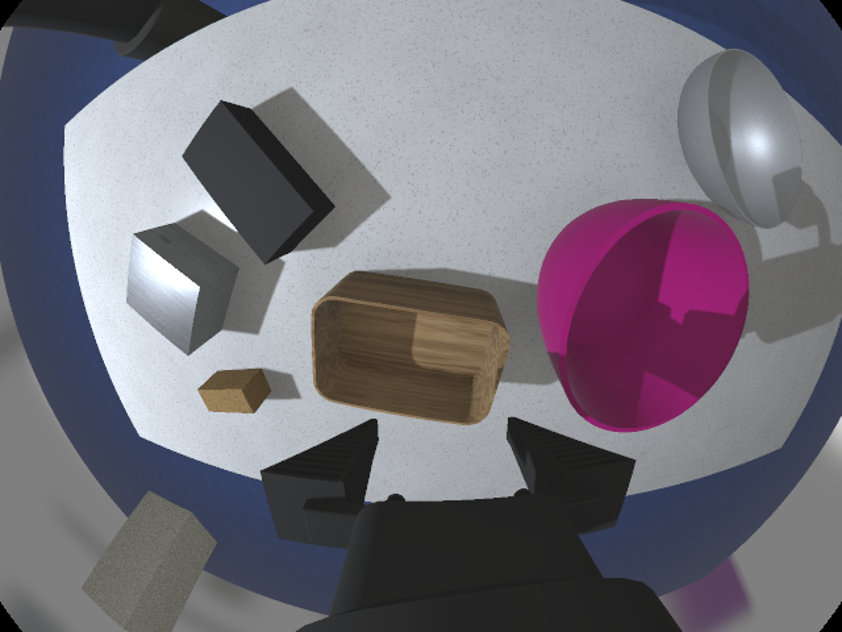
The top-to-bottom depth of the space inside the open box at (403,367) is 5cm.
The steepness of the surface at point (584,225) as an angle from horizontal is 85°.
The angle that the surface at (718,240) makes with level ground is 89°.
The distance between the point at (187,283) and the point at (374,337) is 15cm.
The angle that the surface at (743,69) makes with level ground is 81°.
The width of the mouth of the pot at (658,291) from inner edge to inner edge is 13cm.
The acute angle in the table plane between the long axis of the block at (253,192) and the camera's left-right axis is 51°.
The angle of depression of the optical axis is 67°.
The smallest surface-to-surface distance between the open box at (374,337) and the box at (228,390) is 9cm.
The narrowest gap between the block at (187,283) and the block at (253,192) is 5cm.
